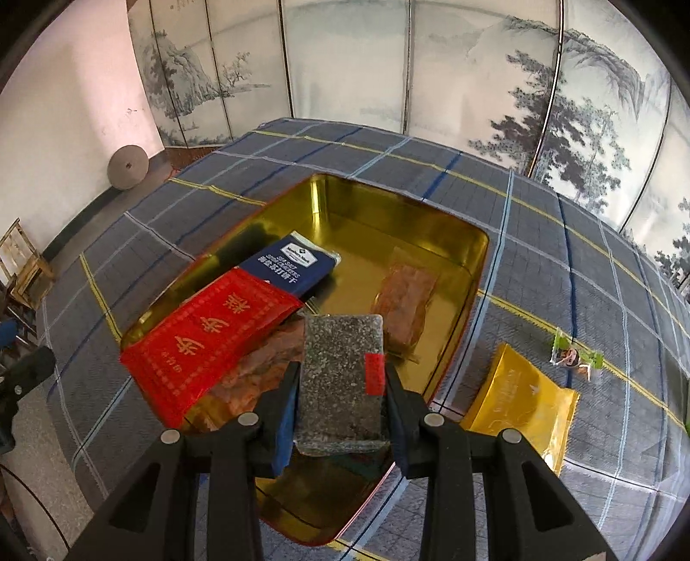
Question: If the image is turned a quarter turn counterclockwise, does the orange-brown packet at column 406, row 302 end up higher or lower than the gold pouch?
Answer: lower

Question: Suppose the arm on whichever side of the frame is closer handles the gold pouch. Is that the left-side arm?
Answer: no

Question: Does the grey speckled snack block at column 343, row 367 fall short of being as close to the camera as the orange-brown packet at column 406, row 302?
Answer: no

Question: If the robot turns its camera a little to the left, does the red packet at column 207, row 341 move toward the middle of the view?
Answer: yes

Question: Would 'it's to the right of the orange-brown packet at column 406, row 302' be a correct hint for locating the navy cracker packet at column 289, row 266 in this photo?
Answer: no

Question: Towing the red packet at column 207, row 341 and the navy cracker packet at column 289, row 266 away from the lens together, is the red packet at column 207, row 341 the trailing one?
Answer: yes

